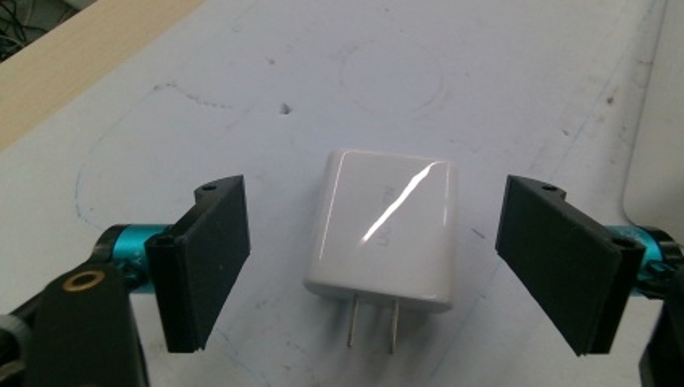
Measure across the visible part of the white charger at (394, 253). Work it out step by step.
Physical size: about 4.4 cm
Edge pixels: (314, 244), (453, 260)
Size in pixels = sqrt((453 - 314)^2 + (260 - 244)^2) = 140 px
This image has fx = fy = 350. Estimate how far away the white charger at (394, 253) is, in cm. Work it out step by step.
Distance from the camera = focal length * physical size / size in pixels = 350 * 4.4 / 140 = 11.0 cm
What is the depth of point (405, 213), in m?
0.11
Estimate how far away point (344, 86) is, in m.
0.17
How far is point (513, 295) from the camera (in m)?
0.12
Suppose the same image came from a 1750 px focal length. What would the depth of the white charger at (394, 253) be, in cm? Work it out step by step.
Distance from the camera = focal length * physical size / size in pixels = 1750 * 4.4 / 140 = 55.0 cm
